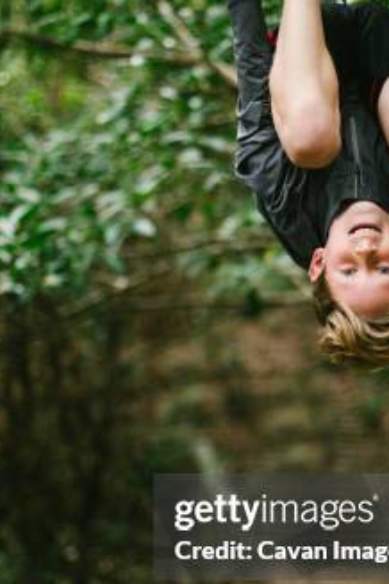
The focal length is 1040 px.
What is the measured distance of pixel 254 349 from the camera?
1054cm

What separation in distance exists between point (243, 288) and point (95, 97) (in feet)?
5.59

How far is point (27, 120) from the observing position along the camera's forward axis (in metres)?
6.23

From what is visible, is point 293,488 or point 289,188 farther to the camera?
point 293,488

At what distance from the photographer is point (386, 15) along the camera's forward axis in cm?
264

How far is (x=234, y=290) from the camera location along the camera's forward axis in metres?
6.16

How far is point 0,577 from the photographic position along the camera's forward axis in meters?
5.52

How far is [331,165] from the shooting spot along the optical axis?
8.12 feet

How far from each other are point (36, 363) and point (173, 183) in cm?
147

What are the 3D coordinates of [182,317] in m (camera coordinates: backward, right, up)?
(-7.59, -0.08, -0.18)

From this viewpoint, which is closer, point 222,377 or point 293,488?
point 293,488

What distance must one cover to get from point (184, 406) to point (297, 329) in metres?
1.75

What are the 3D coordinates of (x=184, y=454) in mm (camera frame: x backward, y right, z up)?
(-7646, -73, -1201)

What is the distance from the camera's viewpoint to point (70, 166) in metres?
5.18

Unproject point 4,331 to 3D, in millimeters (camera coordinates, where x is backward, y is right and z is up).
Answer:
(-5854, -1060, -221)

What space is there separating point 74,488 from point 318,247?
386 cm

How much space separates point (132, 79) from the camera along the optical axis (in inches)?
220

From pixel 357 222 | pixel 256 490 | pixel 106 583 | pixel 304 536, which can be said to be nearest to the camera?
pixel 357 222

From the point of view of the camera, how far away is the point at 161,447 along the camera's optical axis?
726cm

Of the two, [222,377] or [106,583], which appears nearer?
[106,583]

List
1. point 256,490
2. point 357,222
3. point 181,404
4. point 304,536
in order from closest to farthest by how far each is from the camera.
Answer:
point 357,222 → point 304,536 → point 256,490 → point 181,404

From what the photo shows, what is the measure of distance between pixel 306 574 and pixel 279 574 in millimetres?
261

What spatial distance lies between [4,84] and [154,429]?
2845 mm
